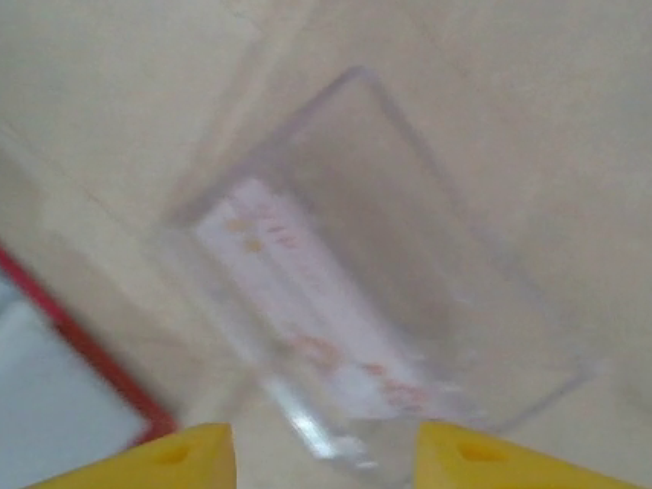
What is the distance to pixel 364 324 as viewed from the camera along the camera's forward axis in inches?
7.03

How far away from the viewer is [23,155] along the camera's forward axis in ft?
0.655

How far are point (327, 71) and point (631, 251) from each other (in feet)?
0.431

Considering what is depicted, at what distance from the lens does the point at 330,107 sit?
209mm

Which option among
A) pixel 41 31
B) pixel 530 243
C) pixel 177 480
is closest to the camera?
pixel 177 480

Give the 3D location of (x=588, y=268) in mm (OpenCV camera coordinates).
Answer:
(98, 9, 225)

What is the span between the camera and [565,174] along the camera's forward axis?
0.221m

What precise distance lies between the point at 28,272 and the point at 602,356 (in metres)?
0.210

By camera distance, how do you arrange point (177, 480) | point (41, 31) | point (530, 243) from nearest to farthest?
point (177, 480) → point (41, 31) → point (530, 243)

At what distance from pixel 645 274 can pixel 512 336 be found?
2.22 inches

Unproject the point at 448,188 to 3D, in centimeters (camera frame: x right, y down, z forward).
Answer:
(4.4, -2.0, 21.6)

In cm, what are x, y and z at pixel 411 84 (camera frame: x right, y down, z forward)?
(3.0, -5.7, 21.1)

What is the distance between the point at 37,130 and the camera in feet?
0.654

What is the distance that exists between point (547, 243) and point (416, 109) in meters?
0.069

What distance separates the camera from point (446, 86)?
8.38 inches

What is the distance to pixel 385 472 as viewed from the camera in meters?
0.223

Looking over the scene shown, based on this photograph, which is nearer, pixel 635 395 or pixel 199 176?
pixel 199 176

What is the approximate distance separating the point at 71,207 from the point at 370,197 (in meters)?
0.104

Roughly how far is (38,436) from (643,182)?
233 millimetres

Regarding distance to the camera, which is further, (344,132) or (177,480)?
(344,132)

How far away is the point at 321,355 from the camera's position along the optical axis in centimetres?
21.0

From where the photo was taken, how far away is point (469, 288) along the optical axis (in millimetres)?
220

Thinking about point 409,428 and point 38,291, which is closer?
point 38,291
